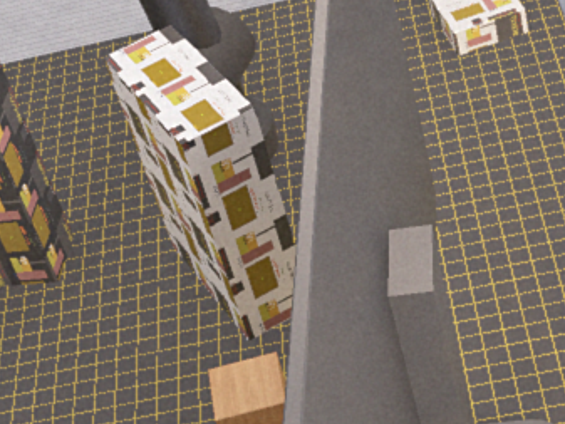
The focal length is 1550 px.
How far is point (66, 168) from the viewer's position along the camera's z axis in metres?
1.498

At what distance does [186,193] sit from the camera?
1198 millimetres

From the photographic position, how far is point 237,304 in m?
1.234

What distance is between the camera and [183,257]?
4.428 feet

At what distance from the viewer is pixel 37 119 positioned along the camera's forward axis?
5.158 ft

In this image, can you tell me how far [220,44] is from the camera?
136.5 centimetres

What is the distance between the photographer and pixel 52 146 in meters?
1.531
